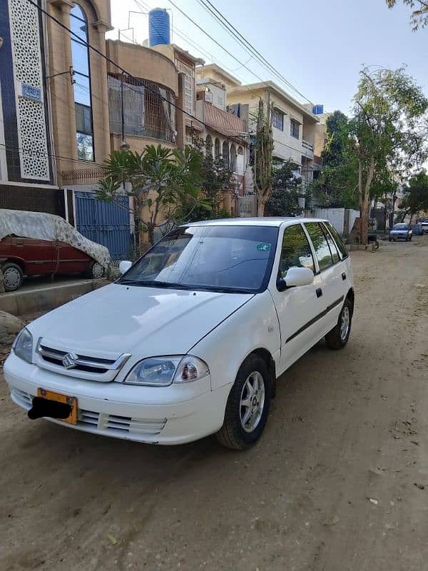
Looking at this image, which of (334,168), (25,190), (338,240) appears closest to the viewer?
(338,240)

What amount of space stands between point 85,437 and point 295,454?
63.9 inches

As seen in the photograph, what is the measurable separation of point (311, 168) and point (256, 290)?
3446 centimetres

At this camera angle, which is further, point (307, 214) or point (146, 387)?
point (307, 214)

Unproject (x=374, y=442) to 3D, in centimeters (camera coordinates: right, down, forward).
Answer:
(124, 121, 319)

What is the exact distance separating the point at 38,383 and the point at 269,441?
175cm

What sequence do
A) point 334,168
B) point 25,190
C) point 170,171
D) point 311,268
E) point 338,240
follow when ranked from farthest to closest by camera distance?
point 334,168, point 25,190, point 170,171, point 338,240, point 311,268

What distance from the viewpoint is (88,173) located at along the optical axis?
46.2 feet

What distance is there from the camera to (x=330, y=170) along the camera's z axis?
26.9 metres

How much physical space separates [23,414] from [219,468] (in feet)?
6.27

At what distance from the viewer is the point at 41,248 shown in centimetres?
930

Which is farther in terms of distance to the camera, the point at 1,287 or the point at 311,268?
the point at 1,287

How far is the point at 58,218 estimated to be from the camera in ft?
32.3

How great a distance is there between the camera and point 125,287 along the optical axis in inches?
146

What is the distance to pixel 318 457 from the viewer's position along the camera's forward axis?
9.81ft

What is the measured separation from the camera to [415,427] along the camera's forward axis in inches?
135

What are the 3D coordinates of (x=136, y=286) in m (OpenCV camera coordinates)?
(-0.70, 0.01, 3.73)

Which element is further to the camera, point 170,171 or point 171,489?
point 170,171

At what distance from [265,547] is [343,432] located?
1396 mm

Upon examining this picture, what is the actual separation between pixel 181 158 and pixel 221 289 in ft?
17.8

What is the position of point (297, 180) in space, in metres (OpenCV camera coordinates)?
(4.98, -6.27, 24.73)

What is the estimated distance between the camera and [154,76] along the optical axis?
15.9 metres

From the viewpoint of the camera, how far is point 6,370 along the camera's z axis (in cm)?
296
